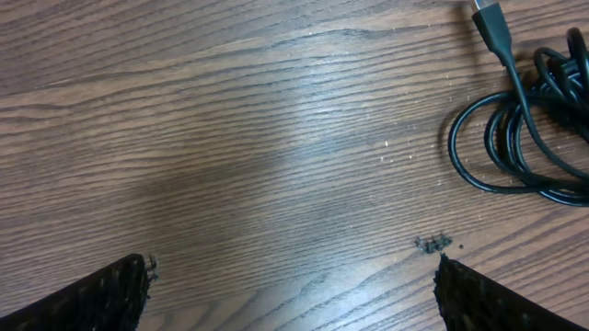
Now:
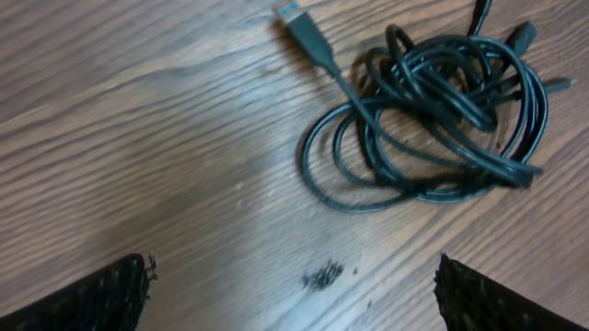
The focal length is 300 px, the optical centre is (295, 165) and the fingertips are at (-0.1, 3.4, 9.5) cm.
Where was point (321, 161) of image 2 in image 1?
[460, 140]
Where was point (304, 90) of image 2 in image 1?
[462, 73]
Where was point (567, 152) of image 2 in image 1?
out of view
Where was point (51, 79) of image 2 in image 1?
[265, 17]
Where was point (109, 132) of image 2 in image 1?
[297, 72]
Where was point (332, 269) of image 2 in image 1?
[442, 238]
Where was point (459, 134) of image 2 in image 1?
out of view
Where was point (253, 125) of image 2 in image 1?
[412, 94]
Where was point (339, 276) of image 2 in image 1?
[446, 246]
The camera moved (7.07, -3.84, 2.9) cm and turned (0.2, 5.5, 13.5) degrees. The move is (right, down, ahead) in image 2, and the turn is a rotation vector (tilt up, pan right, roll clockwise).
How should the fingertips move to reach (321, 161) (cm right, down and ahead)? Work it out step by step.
In image 1: (460, 140)
Lens distortion: small
With the camera's turn undone = (460, 140) rotated by (-0.2, -5.5, -13.5) degrees = (415, 109)
Disparity in x = 415 - 321 = 94 px
Pixels from centre = 415 - 295 = 120 px
Depth = (focal length * move right - pixels from centre * move ahead) / disparity = (300 * 7.07 - 120 * 2.9) / 94 = (2121 - 348) / 94 = 1773 / 94 = 18.9 cm
Right of the camera = (x - centre x) * depth / focal length = (321 - 295) * 18.9 / 300 = 1.6 cm
Down from the camera = (y - centre y) * depth / focal length = (161 - 165) * 18.9 / 300 = -0.3 cm
From the fingertips = (right, down, depth) - fingertips = (1.6, -0.3, 18.9) - (-0.1, 3.4, 9.5) = (1.7, -3.7, 9.4) cm
Between the fingers? no
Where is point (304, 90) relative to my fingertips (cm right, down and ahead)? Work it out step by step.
In image 1: (462, 73)
Lens distortion: small
With the camera's turn undone = (462, 73) rotated by (-0.2, -5.5, -13.5) degrees = (402, 47)
Disparity in x = 402 - 304 = 98 px
Pixels from centre = 402 - 295 = 107 px
Depth = (focal length * move right - pixels from centre * move ahead) / disparity = (300 * 7.07 - 107 * 2.9) / 98 = (2121 - 310.3) / 98 = 1810.7 / 98 = 18.5 cm
Right of the camera = (x - centre x) * depth / focal length = (304 - 295) * 18.5 / 300 = 0.6 cm
Down from the camera = (y - centre y) * depth / focal length = (90 - 165) * 18.5 / 300 = -4.6 cm
From the fingertips = (right, down, depth) - fingertips = (0.6, -4.6, 18.5) - (-0.1, 3.4, 9.5) = (0.7, -8.0, 9.0) cm
Between the fingers? no
